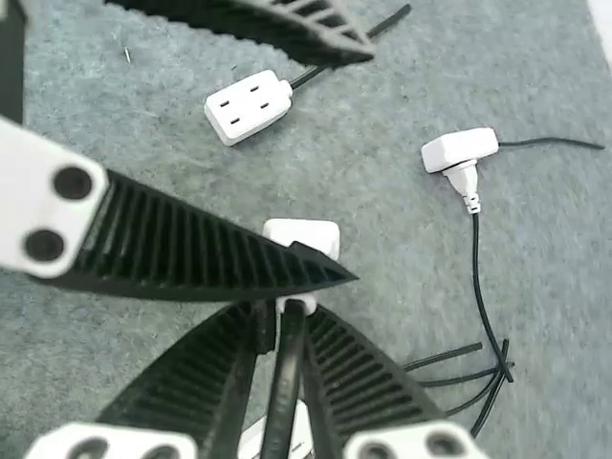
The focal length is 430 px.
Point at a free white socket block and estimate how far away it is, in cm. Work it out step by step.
Pixel: (249, 105)
Opposite edges: (212, 125), (289, 85)
Span in pixels = sqrt((289 - 212)^2 + (125 - 85)^2) = 87 px
Actual span: about 5.7 cm
Depth = focal length * actual span / span in pixels = 430 * 5.7 / 87 = 28.2 cm
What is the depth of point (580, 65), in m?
0.38
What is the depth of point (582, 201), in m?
0.37
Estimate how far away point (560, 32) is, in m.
0.38
